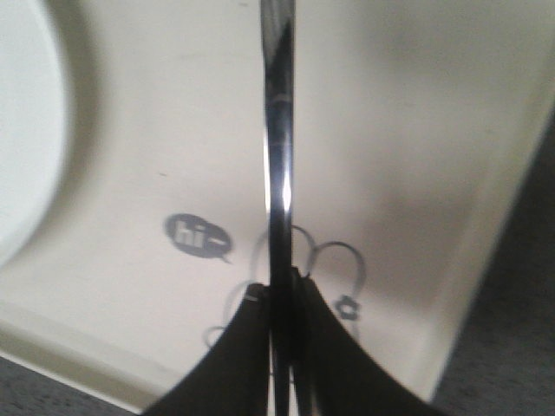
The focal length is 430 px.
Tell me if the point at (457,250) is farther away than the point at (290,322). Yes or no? Yes.
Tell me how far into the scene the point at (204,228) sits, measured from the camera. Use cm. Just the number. 19.2
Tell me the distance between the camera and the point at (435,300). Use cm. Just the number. 18.4
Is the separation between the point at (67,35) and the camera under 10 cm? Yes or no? No.
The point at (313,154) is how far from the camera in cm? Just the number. 18.1
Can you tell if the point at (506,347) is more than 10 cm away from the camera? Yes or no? Yes.
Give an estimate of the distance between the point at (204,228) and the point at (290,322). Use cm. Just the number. 9.1
